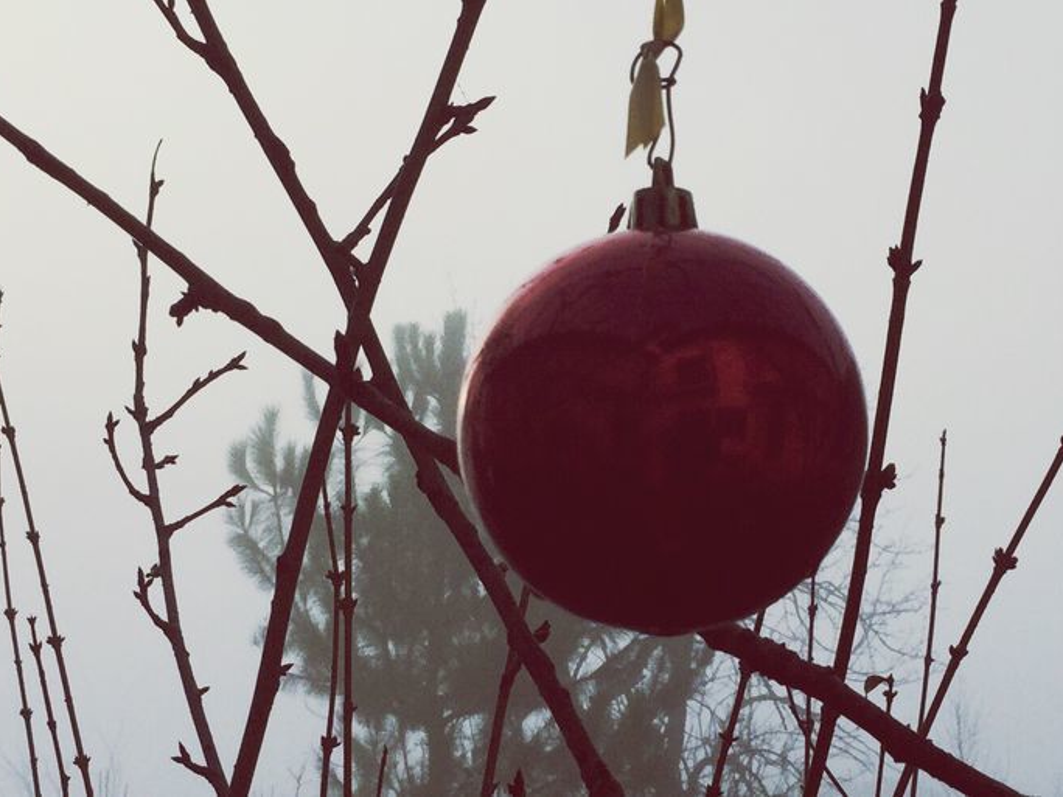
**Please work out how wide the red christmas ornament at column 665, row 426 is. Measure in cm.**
5.7

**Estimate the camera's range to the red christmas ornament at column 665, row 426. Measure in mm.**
305

